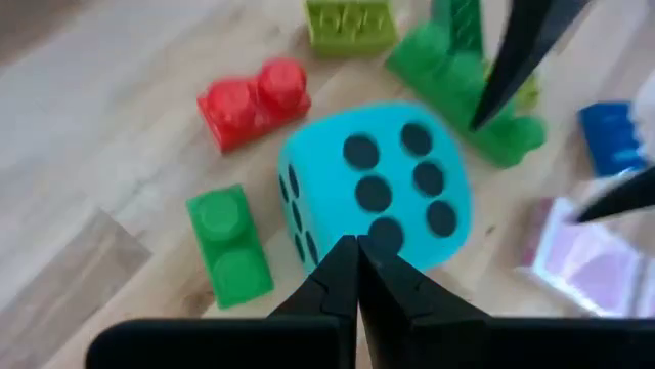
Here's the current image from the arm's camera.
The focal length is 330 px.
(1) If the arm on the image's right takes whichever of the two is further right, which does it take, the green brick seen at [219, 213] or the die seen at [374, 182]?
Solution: the die
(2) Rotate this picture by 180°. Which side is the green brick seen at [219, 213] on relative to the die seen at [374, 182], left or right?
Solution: right
